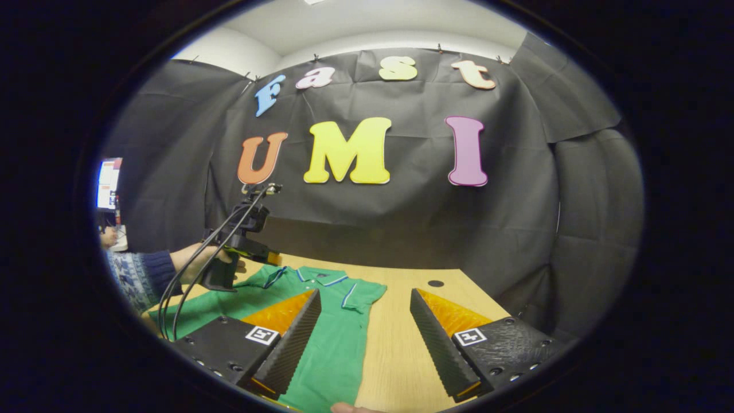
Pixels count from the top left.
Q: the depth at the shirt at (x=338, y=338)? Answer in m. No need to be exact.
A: 0.27 meters
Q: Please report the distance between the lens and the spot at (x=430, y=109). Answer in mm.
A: 615 millimeters
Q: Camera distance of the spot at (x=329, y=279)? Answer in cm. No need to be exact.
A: 53 centimeters
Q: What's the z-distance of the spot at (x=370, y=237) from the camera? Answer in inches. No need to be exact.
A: 26 inches
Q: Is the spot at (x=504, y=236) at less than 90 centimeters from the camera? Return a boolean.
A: true
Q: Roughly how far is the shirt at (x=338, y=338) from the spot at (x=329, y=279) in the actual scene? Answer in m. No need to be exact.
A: 0.27 meters
